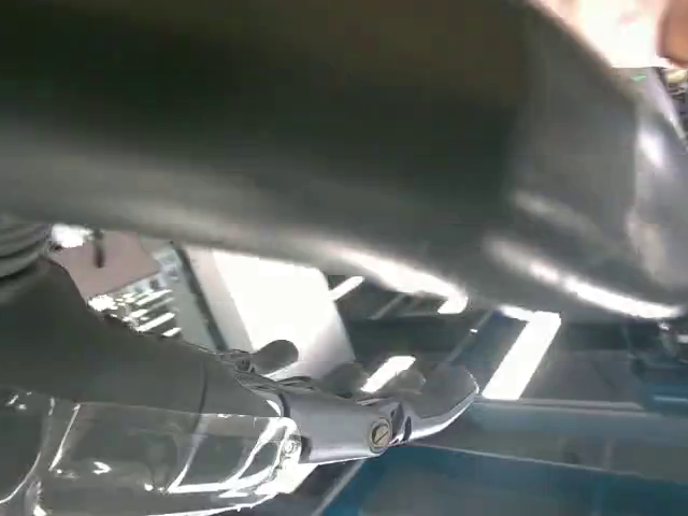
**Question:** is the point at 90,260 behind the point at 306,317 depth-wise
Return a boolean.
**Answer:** false

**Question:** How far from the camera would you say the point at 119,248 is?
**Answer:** about 1.45 m

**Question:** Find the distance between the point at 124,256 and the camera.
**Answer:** about 1.45 m

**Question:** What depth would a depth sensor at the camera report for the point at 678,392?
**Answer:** about 1.67 m

